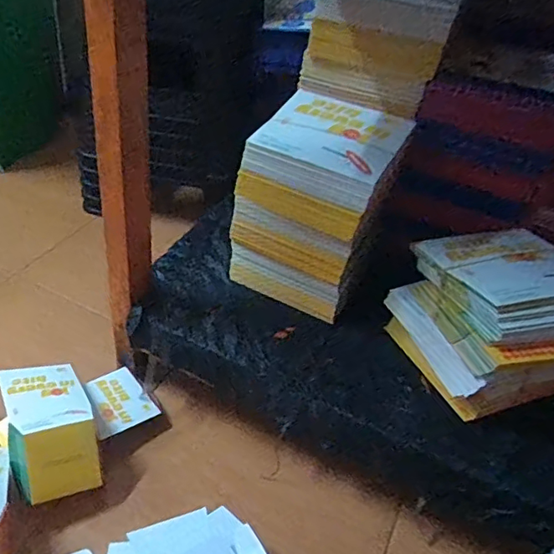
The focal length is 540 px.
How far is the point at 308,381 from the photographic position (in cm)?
70.6

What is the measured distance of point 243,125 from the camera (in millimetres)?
1096

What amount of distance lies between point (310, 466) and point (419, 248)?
0.322m

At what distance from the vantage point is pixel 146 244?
2.351 ft

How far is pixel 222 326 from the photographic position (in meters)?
0.753

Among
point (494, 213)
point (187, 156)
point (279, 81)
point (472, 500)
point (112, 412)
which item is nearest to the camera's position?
point (472, 500)

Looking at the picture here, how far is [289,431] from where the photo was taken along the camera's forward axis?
726 mm

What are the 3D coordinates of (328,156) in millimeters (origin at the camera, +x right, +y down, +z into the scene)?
(61, -150, 685)

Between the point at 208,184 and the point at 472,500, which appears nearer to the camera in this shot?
the point at 472,500

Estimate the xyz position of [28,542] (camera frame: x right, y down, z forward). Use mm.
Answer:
(-303, 326, 616)

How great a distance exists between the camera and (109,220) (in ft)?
2.165

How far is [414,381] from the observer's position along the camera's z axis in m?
0.733

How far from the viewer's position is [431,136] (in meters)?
0.807

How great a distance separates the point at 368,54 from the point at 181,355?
491 millimetres

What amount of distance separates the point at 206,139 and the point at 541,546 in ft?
2.936

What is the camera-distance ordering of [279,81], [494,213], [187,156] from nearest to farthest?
1. [494,213]
2. [279,81]
3. [187,156]

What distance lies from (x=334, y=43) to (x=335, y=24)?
0.080 feet

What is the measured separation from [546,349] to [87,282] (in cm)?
76.8

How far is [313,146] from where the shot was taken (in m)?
0.693

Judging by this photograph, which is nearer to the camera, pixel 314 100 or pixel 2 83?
pixel 314 100

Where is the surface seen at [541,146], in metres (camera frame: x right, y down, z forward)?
(0.324, -0.162, 0.721)

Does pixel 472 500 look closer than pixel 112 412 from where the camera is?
Yes

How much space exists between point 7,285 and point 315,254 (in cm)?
64.1
